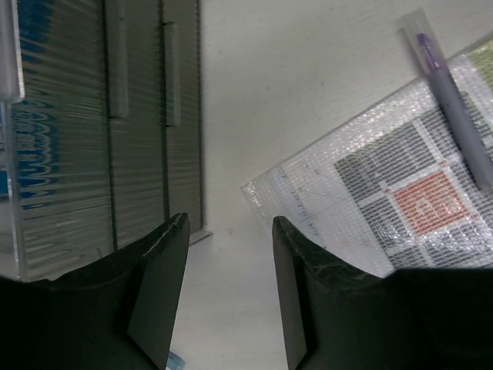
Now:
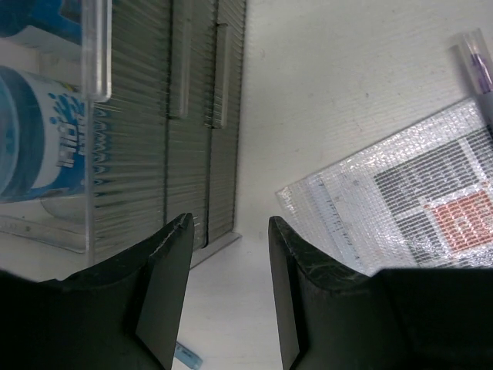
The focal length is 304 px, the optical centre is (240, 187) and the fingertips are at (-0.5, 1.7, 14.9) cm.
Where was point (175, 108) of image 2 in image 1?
[114, 107]
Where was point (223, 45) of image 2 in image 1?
[170, 44]
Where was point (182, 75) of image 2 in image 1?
[119, 74]
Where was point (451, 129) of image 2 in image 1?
[405, 111]
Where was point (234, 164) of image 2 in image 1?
[198, 162]
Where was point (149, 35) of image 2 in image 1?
[78, 36]
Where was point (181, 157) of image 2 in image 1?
[129, 157]
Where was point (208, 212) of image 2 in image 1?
[168, 211]
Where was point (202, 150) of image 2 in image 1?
[157, 149]
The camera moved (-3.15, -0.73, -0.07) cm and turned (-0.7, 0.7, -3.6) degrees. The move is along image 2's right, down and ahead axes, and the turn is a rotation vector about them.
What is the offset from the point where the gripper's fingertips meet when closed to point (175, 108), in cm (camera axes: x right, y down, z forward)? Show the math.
Same point in image 1: (114, 107)
Lens distortion: small
Without the rotation = (114, 107) rotated by (0.7, -0.7, 3.6) degrees = (115, 95)
Shift in x = 115 - 175 = -60 px
Pixels from centre = 115 - 240 = -125 px
Depth = (focal length * move right - pixels from centre * move ahead) / shift = (304 * (-3.15) - (-125) * (-0.07)) / (-60) = (-957.6 - 8.75) / (-60) = -966.35 / (-60) = 16.1 cm
Right of the camera = (x - centre x) * depth / focal length = (175 - 240) * 16.1 / 304 = -3.4 cm
Down from the camera = (y - centre y) * depth / focal length = (108 - 187) * 16.1 / 304 = -4.2 cm
Offset = (right, down, depth) - fingertips = (-3.4, -4.2, 16.1) - (-0.5, 1.7, 14.9) = (-2.9, -5.9, 1.2) cm
Would the fingertips close on that exact spot? no
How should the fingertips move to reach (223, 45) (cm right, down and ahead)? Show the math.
Same point in image 1: (170, 44)
Lens distortion: small
Without the rotation = (170, 44) rotated by (0.7, -0.7, 3.6) degrees = (175, 35)
Shift in x = 175 - 223 = -48 px
Pixels from centre = 175 - 240 = -65 px
Depth = (focal length * move right - pixels from centre * move ahead) / shift = (304 * (-3.15) - (-65) * (-0.07)) / (-48) = (-957.6 - 4.55) / (-48) = -962.15 / (-48) = 20.0 cm
Right of the camera = (x - centre x) * depth / focal length = (223 - 240) * 20.0 / 304 = -1.1 cm
Down from the camera = (y - centre y) * depth / focal length = (45 - 187) * 20.0 / 304 = -9.3 cm
Offset = (right, down, depth) - fingertips = (-1.1, -9.3, 20.0) - (-0.5, 1.7, 14.9) = (-0.6, -11.0, 5.1) cm
Would the fingertips close on that exact spot? no
